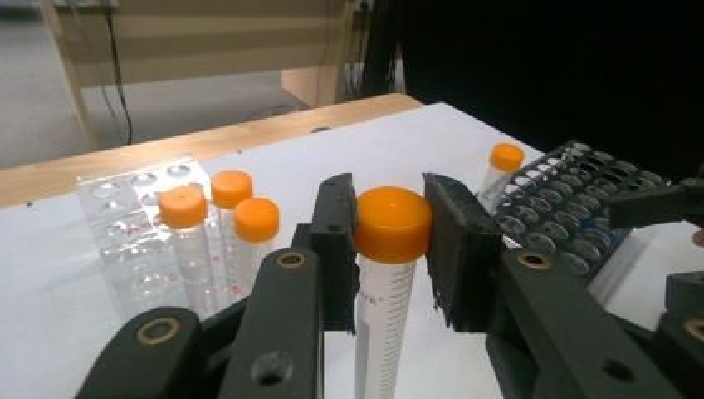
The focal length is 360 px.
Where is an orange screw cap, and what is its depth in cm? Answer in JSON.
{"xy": [181, 201], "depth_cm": 16.5}
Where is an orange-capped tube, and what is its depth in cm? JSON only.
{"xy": [392, 235], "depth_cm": 9.4}
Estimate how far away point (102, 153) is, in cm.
42.0
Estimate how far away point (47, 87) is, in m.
1.96
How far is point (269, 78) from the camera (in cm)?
244.3
